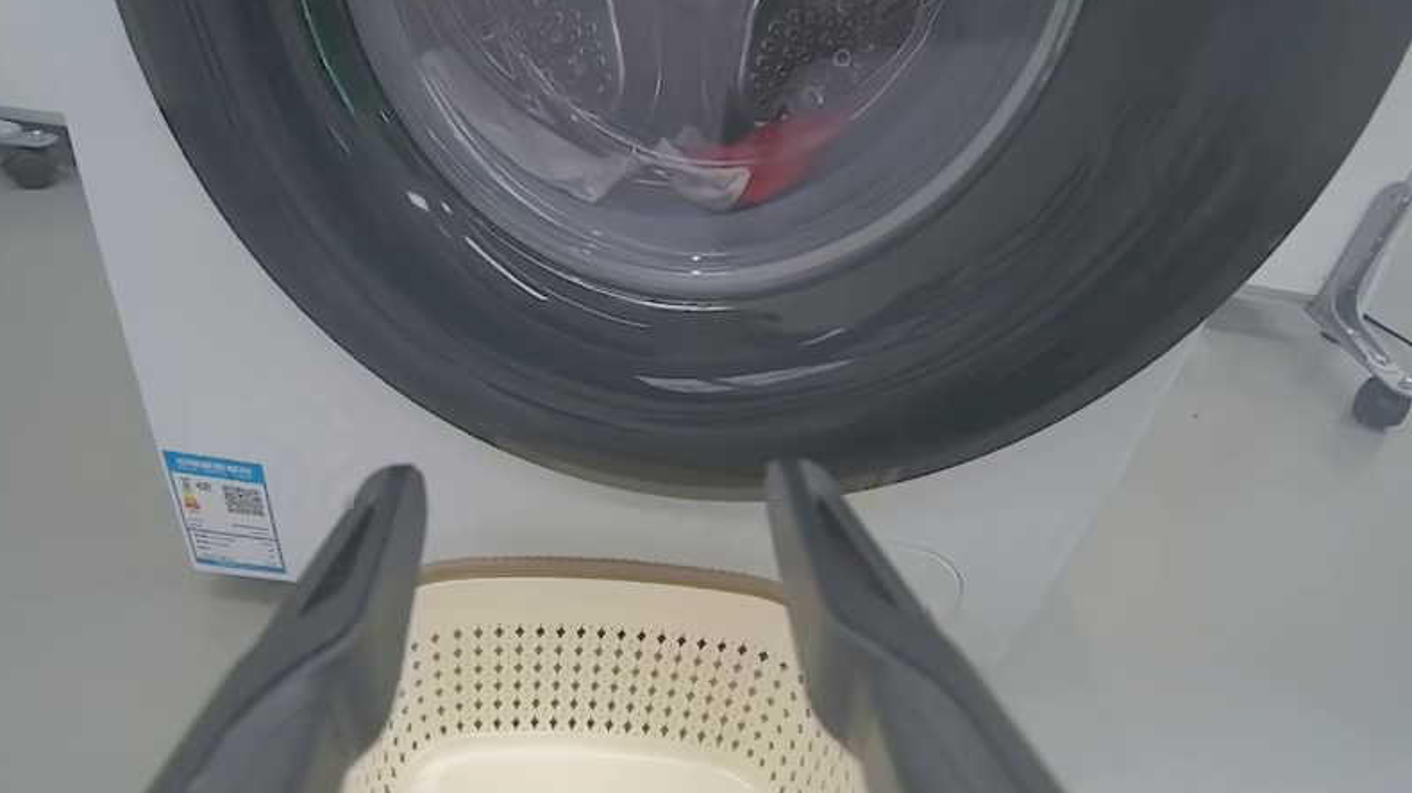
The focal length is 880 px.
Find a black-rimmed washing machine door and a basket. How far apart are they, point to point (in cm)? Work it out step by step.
Black-rimmed washing machine door: pixel (1227, 156), depth ~ 28.2 cm
Basket: pixel (603, 674), depth ~ 47.3 cm
Gap across the image ~ 30.5 cm
Depth gap = 47.3 - 28.2 = 19.1 cm
Straight-line distance = sqrt(gap across the image**2 + depth gap**2) = sqrt(30.5**2 + 19.1**2) = 36.0 cm
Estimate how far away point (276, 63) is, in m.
0.31
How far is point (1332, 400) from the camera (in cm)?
92.2
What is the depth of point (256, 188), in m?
0.32
